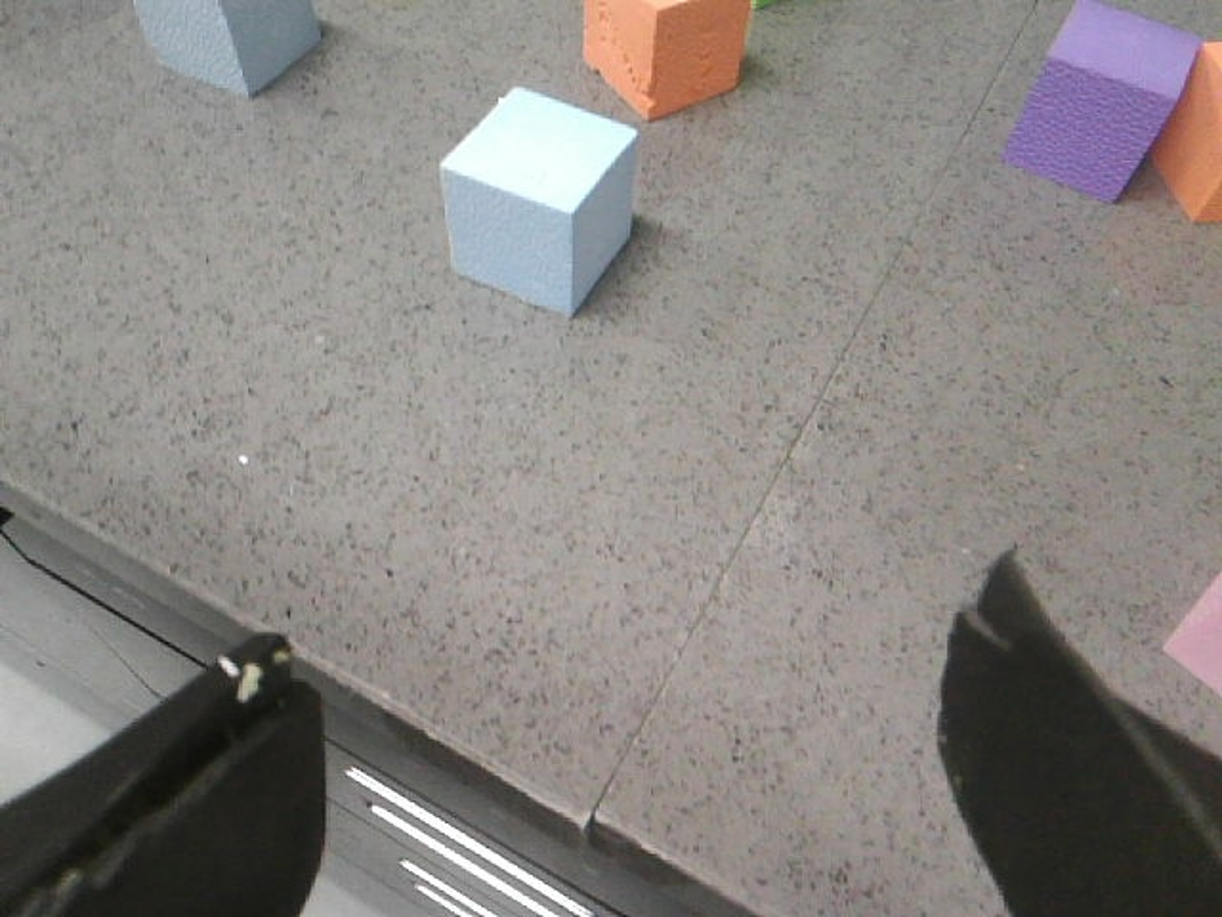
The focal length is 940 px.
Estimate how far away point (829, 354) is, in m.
0.400
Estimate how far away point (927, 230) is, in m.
0.448
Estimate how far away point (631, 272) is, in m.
0.423
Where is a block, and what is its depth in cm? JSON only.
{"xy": [537, 186], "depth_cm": 36.5}
